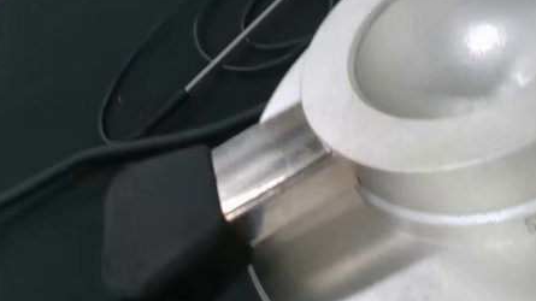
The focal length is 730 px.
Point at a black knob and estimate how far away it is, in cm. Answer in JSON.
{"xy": [168, 234], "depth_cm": 16.9}
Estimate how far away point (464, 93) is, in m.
0.163
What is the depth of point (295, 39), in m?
0.425
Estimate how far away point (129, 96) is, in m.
0.466
